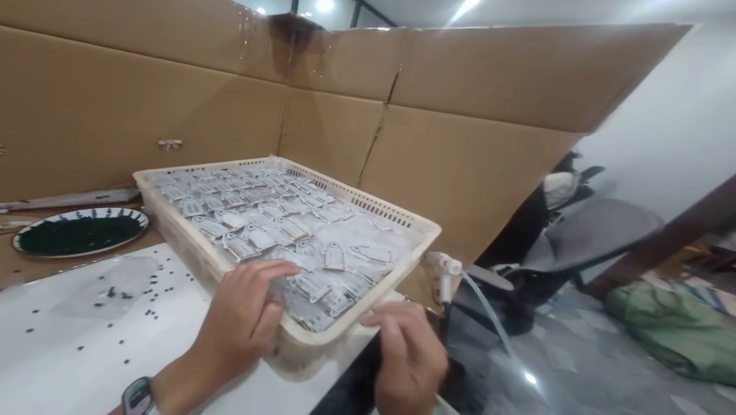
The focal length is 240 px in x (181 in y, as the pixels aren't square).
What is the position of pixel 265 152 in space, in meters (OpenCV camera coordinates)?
(-0.345, -0.243, 0.735)

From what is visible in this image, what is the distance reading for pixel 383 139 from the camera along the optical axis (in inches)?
22.47

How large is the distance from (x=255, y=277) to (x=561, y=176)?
7.925 ft

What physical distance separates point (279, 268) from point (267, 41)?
2.287 ft

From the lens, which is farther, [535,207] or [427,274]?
[535,207]

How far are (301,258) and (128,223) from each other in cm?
44.8

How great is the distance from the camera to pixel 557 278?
3.376 ft

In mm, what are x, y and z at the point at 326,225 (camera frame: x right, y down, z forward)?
(-85, 48, 482)

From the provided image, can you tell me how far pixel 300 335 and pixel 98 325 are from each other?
0.314 meters

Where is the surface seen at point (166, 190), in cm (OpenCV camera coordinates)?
(-41.3, -4.5, 43.4)

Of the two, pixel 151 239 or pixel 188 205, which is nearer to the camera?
pixel 188 205

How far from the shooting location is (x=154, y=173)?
0.491 meters

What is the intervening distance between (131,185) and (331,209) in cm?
50.9

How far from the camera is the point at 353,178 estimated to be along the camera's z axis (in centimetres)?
67.6

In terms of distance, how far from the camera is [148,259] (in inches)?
16.85

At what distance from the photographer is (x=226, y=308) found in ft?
0.835

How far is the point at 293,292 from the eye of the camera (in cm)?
32.0

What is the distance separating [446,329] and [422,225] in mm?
1025

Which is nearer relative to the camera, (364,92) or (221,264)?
(221,264)

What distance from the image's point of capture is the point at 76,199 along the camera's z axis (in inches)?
17.99

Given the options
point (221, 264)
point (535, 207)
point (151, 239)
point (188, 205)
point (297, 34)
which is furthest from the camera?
point (535, 207)

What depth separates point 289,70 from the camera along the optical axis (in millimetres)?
609

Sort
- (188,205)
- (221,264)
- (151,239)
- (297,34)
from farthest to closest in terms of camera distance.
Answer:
1. (297,34)
2. (151,239)
3. (188,205)
4. (221,264)
